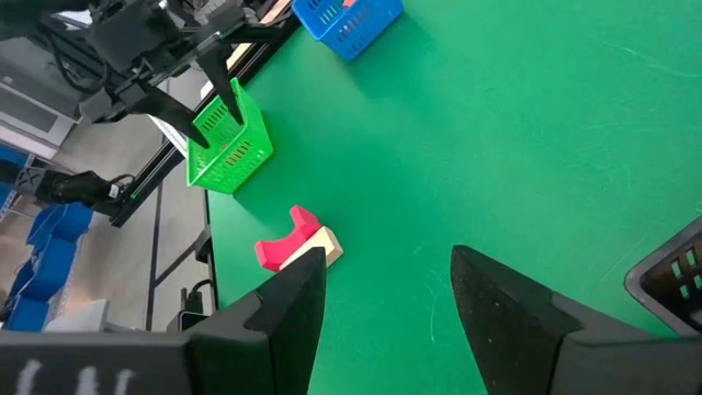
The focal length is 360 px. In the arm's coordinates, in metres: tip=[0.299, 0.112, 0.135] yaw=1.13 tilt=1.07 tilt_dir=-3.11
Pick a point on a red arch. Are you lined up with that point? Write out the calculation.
Red arch: at (283, 244)
Going straight down, the gripper lands at: (531, 330)
Error right in the picture ≈ -0.188 m
Error up in the picture ≈ 0.095 m
Picture right, in the arm's axes = (cos(yaw), sin(yaw)) = (cos(1.13), sin(1.13)) = (0.427, 0.904)
Picture up, in the arm's axes = (-sin(yaw), cos(yaw)) = (-0.904, 0.427)
Move = error right · picture right + error up · picture up = -0.188 · (0.427, 0.904) + 0.095 · (-0.904, 0.427) = (-0.166, -0.129) m
Goal = tip + move = (0.299, 0.112) + (-0.166, -0.129) = (0.133, -0.017) m
Length of the move = √((-0.166)² + (-0.129)²) = 0.210 m
Lined up (within 0.02 m)? 0.210 ≥ 0.02, so no
